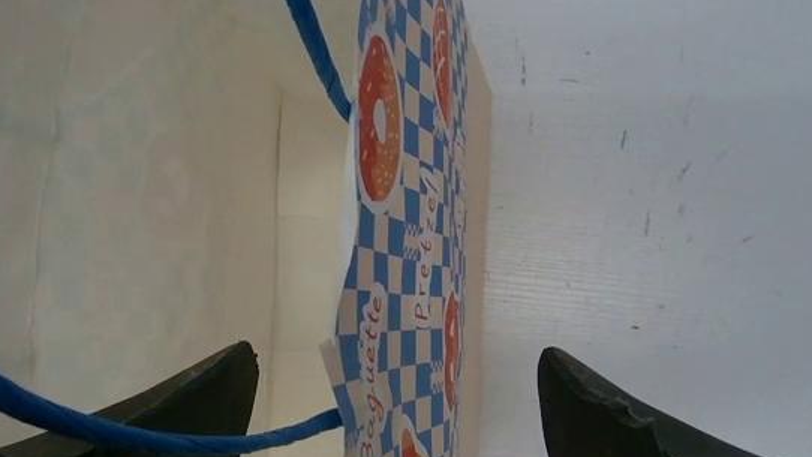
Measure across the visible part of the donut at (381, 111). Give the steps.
Actual span ≈ 4.6 cm
Edge pixels: (379, 35), (379, 201)
Apparent span = 201 - 35 = 166 px
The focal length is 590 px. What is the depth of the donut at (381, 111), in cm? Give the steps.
Distance from the camera = focal length × actual span / apparent span = 590 × 4.6 / 166 = 16.3 cm
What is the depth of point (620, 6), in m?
0.399
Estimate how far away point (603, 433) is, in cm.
9.8
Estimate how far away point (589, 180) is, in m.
0.396
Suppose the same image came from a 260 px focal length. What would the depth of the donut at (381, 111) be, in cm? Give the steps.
Distance from the camera = focal length × actual span / apparent span = 260 × 4.6 / 166 = 7.2 cm
